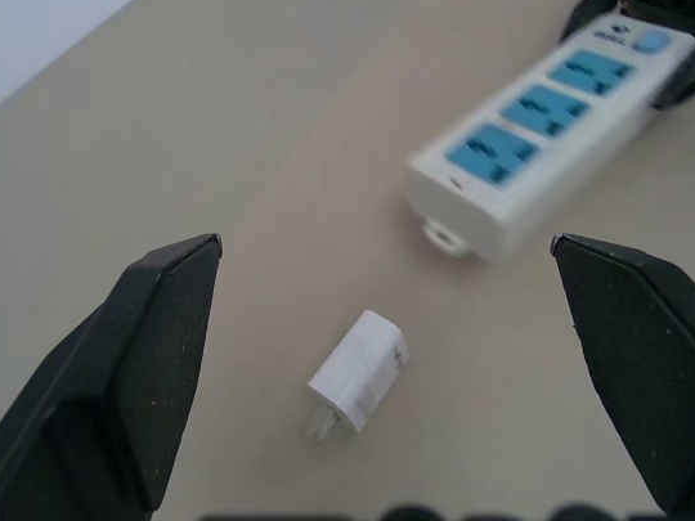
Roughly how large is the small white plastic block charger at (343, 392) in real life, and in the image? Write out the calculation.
True span ≈ 6.6 cm
Endpoints: (312, 438), (392, 324)
Apparent span = sqrt((392 - 312)^2 + (438 - 324)^2) = 139 px
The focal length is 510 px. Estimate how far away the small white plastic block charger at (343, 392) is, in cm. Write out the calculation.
Distance from the camera = focal length * true span / apparent span = 510 * 6.6 / 139 = 24.2 cm
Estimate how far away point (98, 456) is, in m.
0.061
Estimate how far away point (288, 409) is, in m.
0.249
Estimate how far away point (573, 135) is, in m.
0.237
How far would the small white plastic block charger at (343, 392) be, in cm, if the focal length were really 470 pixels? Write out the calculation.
Distance from the camera = focal length * true span / apparent span = 470 * 6.6 / 139 = 22.3 cm
